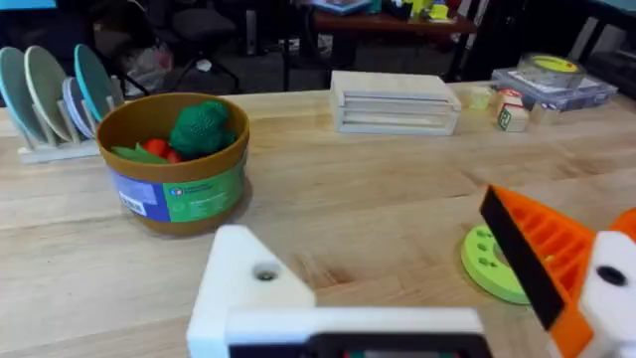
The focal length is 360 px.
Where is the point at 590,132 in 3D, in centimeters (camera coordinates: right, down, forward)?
(46.2, -8.4, 60.6)

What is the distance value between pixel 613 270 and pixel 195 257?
1.050 ft

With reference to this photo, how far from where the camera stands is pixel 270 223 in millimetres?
392

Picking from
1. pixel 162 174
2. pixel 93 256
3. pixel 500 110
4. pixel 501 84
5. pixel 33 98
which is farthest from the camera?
pixel 501 84

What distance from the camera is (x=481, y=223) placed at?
1.363 ft

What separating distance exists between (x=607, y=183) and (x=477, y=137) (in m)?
0.178

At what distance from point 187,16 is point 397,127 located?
2.241 meters

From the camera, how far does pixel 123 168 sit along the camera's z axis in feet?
1.002

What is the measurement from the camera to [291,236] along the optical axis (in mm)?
380

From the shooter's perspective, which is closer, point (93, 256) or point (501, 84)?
point (93, 256)

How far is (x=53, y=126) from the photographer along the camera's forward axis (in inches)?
16.28

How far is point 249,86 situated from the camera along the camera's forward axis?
269.1 cm

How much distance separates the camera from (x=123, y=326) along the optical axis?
0.291 meters

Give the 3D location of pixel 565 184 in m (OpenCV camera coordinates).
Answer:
(0.337, 0.002, 0.487)

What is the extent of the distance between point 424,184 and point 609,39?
3146 millimetres

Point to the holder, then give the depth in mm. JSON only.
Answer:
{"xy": [62, 152], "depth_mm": 448}

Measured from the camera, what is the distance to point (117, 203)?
399 mm
